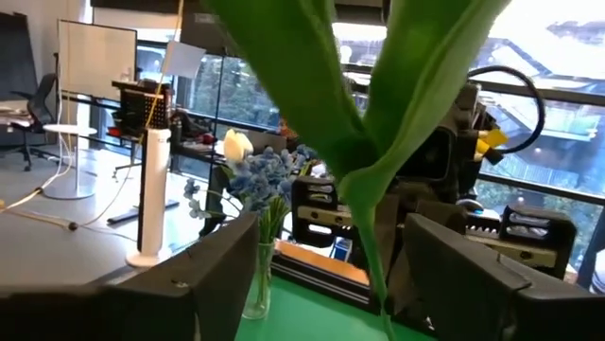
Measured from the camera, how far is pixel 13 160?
3654mm

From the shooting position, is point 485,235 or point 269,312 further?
point 269,312

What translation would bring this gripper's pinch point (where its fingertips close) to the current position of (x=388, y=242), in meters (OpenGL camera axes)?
(0.041, -0.023, -0.076)

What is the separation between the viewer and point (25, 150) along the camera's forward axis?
144.80 inches

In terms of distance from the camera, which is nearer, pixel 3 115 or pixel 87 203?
pixel 87 203

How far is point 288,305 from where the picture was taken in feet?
1.92

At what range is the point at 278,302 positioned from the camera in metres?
0.59

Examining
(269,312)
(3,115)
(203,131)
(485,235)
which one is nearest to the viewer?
(485,235)

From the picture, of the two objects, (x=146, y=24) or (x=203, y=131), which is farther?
(x=146, y=24)

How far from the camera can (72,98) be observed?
11.958ft

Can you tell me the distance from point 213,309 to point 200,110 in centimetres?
399.4

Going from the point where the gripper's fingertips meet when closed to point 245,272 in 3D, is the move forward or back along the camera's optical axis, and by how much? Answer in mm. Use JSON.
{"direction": "back", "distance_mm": 21}

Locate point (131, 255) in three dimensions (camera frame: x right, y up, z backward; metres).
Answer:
(-1.234, -0.580, -2.163)

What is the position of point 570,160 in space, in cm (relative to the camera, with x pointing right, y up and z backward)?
(238.1, 11.7, -271.7)

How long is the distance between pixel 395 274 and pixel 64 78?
4655mm

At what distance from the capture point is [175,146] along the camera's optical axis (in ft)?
7.23

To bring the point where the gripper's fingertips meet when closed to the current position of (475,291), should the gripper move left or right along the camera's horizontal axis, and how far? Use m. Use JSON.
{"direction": "right", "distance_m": 0.028}

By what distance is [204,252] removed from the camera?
0.239 ft

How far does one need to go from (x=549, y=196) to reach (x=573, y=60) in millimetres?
1198

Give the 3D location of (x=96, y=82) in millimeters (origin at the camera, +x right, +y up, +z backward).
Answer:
(-2481, 1079, -3609)

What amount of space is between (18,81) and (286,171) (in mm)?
4562

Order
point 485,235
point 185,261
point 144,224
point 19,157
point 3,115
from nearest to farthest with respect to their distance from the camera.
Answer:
point 185,261, point 485,235, point 144,224, point 3,115, point 19,157

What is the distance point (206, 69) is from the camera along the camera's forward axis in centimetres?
367.4

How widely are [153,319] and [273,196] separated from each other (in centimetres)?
39.8

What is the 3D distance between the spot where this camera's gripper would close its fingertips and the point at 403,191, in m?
0.11

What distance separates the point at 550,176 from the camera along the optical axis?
2794mm

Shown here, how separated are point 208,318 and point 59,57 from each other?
4.75 m
